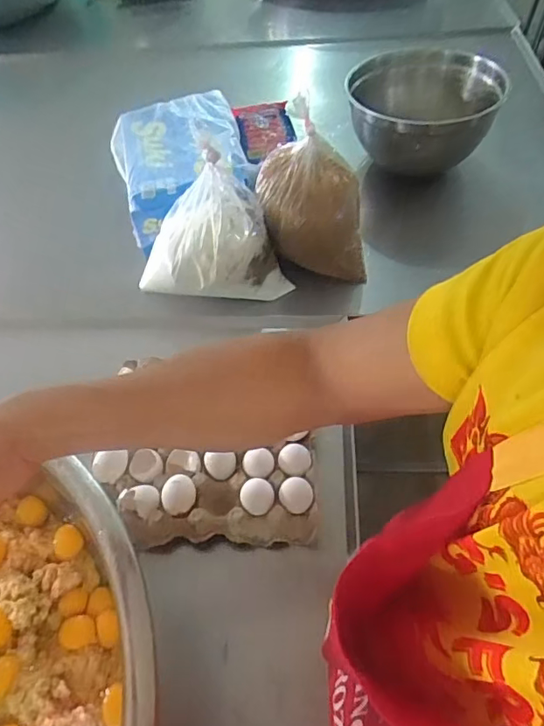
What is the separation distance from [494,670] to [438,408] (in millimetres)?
174

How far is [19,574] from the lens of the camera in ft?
1.760

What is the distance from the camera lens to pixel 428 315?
319mm

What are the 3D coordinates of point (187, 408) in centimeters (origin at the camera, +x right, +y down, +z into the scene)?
(-6.5, 3.5, 40.5)

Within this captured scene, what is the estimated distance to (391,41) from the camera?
1.669 meters

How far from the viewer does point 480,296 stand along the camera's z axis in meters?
0.300

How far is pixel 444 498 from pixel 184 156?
914 millimetres

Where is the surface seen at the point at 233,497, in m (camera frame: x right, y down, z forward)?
(-0.050, 0.171, 0.666)

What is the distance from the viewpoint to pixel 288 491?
64.7 cm

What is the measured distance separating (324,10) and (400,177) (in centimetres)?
101.7

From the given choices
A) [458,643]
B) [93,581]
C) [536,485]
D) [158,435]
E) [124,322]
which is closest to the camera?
[536,485]

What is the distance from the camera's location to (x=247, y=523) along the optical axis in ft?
2.095

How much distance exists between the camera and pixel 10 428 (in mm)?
358

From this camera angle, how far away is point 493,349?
0.282 m

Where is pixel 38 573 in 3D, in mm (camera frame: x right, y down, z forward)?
(-240, 217, 539)

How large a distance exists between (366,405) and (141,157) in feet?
2.744

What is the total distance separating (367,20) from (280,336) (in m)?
1.738

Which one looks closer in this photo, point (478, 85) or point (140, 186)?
point (140, 186)

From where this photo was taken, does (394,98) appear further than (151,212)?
Yes

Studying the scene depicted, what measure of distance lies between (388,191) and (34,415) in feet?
3.149

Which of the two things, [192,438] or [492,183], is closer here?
[192,438]

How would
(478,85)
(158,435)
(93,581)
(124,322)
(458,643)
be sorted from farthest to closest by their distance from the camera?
(478,85), (124,322), (93,581), (158,435), (458,643)

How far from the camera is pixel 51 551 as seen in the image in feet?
1.860
